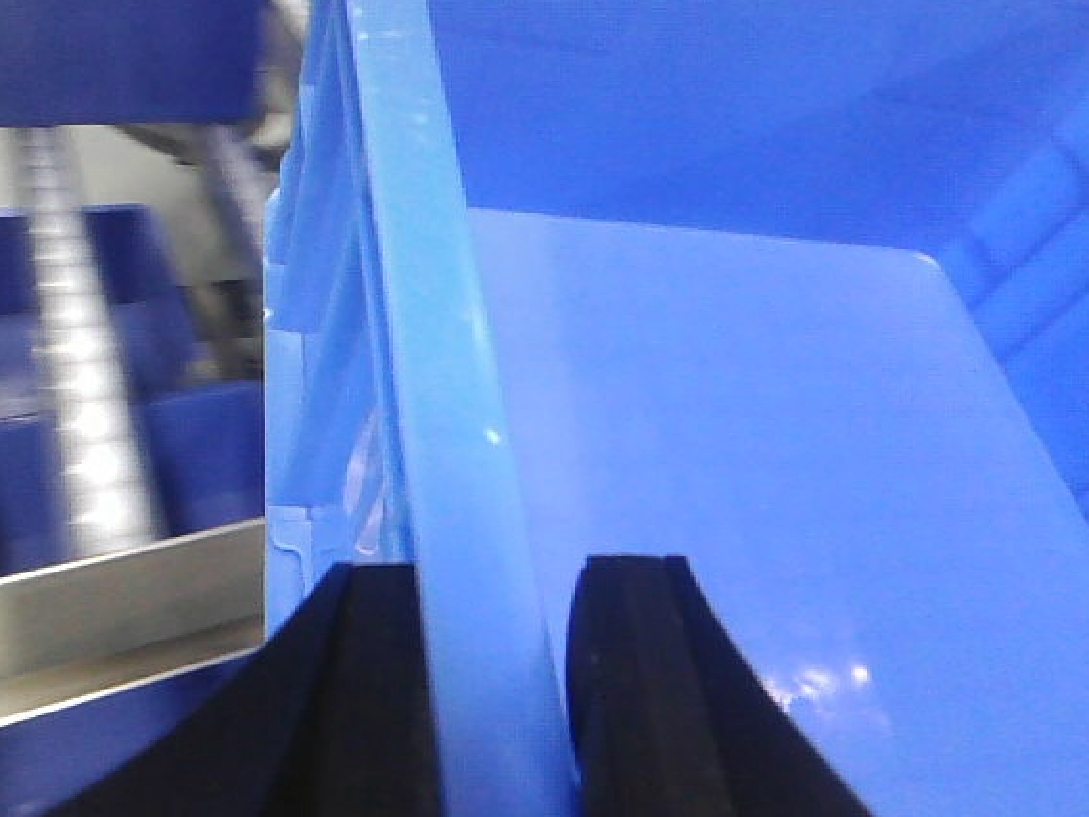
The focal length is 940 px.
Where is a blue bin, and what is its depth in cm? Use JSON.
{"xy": [725, 426], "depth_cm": 34.9}
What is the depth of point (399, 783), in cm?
7.6
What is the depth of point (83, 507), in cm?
47.8
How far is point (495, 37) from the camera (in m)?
0.30
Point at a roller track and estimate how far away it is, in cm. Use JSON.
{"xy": [77, 367], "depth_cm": 56.2}
